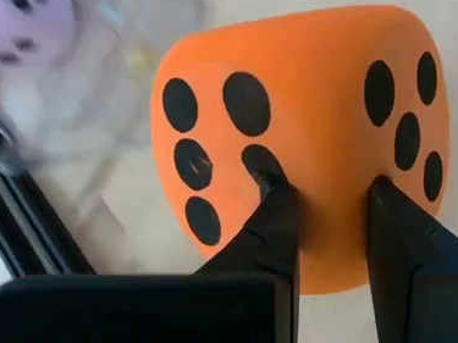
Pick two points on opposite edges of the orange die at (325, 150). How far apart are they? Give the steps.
Actual span ≈ 10.0 cm
Endpoints: (160, 174), (448, 133)
Span in pixels = sqrt((448 - 160)^2 + (174 - 133)^2) = 291 px
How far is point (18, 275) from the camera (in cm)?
39.9
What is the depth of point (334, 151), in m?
0.095
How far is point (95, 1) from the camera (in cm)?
37.0
